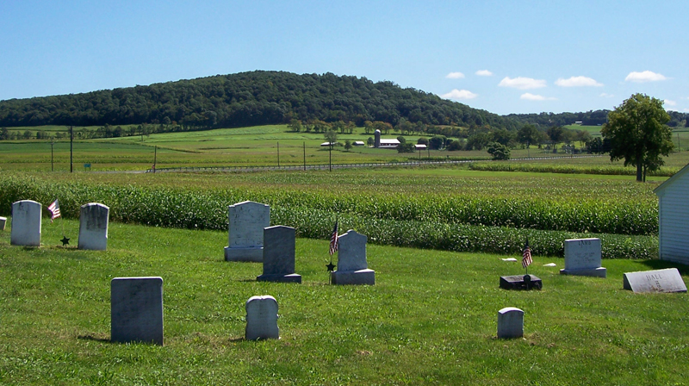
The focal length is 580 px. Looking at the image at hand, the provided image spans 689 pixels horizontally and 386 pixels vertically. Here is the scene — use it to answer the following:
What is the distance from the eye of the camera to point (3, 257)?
13.7m

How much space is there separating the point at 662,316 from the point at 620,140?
5402cm

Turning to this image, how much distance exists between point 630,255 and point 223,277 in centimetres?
1733

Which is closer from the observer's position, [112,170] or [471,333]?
[471,333]

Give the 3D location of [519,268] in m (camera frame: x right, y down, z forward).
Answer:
(5.87, 2.52, 19.44)

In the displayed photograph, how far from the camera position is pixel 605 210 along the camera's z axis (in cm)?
3017

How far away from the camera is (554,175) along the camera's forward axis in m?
77.1

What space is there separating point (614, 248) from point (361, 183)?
114 ft

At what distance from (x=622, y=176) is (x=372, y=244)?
61.5 m

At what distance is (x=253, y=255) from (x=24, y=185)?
54.0ft

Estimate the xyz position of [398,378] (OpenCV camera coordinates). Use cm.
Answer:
(69, 238, 746)

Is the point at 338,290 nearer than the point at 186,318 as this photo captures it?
No

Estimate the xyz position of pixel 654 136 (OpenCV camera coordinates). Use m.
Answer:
(31.40, -5.72, 58.88)

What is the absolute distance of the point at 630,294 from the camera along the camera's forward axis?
14.3 m

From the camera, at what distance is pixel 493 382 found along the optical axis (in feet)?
24.5

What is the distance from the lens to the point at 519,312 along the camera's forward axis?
30.5ft

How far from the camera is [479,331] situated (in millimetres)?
9938

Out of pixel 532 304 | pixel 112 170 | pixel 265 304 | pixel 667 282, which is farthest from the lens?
pixel 112 170

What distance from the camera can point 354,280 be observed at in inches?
561

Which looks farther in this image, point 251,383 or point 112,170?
point 112,170

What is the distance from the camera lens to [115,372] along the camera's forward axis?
694 cm

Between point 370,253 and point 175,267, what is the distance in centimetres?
803

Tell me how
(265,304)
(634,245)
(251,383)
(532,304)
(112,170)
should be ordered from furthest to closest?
(112,170)
(634,245)
(532,304)
(265,304)
(251,383)
